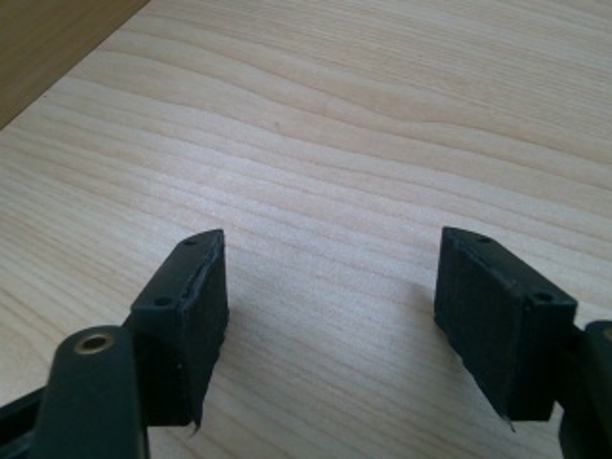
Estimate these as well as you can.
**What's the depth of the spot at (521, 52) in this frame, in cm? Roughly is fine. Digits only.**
16

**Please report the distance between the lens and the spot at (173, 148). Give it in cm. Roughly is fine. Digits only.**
14

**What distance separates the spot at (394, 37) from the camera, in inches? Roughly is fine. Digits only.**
7

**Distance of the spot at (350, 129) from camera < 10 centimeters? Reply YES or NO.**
NO

